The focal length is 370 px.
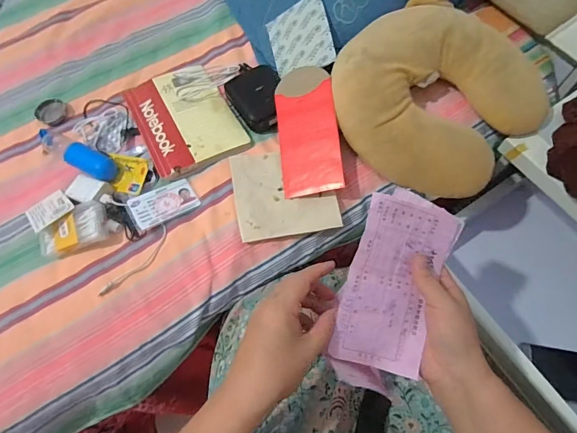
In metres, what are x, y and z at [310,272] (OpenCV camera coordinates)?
(0.020, 0.051, 0.335)

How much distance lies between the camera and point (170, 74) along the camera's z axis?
0.61m

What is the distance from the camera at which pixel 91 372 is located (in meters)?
0.46

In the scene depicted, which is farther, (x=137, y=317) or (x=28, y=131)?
(x=28, y=131)

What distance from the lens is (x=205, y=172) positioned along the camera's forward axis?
0.53 metres

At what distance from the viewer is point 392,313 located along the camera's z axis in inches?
14.27

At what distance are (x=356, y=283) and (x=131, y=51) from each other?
1.885ft

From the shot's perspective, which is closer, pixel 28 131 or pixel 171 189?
pixel 171 189

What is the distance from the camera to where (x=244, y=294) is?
495 mm

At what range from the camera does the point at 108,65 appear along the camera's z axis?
636mm

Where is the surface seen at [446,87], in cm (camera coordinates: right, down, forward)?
(23.2, -18.9, 53.9)

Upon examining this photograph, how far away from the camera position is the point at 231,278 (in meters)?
0.48

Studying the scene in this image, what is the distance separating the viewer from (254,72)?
1.821 feet

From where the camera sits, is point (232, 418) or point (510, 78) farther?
point (510, 78)

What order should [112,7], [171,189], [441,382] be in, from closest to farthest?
[441,382] → [171,189] → [112,7]

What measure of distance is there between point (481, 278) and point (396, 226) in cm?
36.4

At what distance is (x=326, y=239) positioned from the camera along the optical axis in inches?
20.58

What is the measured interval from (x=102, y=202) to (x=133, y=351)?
202 mm

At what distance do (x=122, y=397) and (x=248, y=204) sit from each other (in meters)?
0.30

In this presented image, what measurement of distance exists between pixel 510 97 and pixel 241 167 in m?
0.39

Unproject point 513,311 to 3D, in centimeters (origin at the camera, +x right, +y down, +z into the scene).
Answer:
(38.0, 16.1, 62.1)

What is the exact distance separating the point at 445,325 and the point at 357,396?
165 mm

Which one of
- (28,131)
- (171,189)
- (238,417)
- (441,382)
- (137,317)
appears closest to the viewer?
(238,417)
